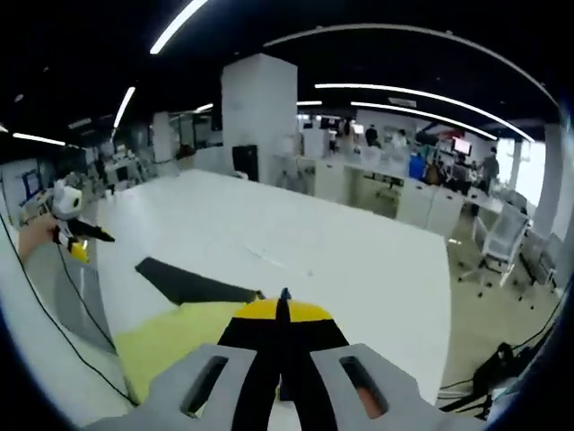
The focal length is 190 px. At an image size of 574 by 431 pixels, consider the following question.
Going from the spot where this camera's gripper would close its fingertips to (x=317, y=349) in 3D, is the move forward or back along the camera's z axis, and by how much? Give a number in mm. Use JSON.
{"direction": "back", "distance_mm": 71}

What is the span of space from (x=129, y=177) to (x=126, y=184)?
37.4 centimetres

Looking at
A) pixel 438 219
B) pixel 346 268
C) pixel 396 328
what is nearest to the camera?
pixel 396 328

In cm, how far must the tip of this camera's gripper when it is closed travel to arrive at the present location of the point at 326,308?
38.2

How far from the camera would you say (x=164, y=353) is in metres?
0.29

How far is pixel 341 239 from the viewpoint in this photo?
742 millimetres

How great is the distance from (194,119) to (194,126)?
216 mm

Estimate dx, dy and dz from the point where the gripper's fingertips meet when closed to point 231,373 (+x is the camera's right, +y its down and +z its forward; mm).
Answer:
(-27, -7, -86)

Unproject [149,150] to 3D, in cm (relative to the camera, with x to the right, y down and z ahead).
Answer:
(-419.5, -205.1, 458.7)

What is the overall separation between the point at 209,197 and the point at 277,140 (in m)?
2.37

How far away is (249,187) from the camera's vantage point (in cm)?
133.7

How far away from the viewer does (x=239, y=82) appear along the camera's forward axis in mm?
2706

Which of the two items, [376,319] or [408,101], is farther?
[408,101]

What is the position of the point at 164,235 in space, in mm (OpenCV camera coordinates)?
(-543, 88, 742)

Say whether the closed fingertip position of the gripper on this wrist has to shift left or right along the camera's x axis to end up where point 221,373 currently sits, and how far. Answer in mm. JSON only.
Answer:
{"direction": "left", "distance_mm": 31}

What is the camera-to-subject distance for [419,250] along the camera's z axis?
64.8 cm

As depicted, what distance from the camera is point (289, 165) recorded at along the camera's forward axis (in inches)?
127.78

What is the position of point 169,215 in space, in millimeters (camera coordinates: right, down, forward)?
(-636, -2, 919)

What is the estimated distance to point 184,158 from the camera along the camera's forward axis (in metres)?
5.46

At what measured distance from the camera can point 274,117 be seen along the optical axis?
300.6 centimetres

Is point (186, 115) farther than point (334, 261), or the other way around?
point (186, 115)

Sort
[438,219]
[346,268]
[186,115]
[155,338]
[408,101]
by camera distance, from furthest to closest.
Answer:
[186,115] > [408,101] > [438,219] > [346,268] > [155,338]

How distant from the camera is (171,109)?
14.523ft

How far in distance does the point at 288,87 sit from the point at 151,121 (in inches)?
173.15

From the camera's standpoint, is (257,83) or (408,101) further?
(408,101)

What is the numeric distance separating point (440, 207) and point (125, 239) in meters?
2.69

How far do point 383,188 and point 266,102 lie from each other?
290.5 centimetres
